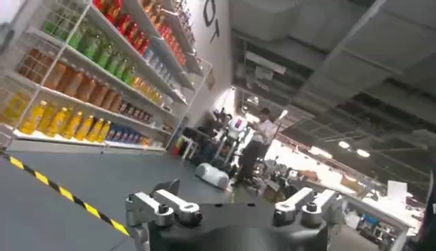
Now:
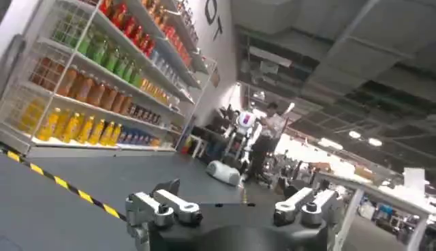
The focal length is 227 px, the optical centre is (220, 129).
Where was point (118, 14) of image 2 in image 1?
[113, 10]
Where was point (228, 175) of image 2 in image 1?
[217, 178]
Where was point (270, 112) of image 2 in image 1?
[262, 117]
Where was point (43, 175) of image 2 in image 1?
[23, 170]
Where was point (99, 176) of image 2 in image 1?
[83, 173]
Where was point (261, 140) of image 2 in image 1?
[252, 145]
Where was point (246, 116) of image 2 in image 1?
[238, 120]
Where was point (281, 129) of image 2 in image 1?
[272, 135]
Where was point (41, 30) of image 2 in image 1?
[31, 20]
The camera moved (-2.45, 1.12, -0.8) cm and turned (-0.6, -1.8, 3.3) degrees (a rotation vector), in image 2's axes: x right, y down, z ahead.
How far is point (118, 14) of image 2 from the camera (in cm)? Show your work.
Same point in image 1: (113, 10)
Lens distortion: small
Without the rotation = (113, 10) rotated by (0.6, 1.8, -3.3) degrees = (114, 15)
Disparity in x = 114 - 118 = -4 px, too small to triangulate
Depth by eye ~ 175.7 cm
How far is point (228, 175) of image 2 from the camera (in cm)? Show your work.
Same point in image 1: (217, 178)
Lens distortion: small
Without the rotation = (217, 178) rotated by (0.6, 1.8, -3.3) degrees = (227, 175)
Disparity in x = 227 - 228 = -1 px, too small to triangulate
Depth by eye ~ 416.0 cm
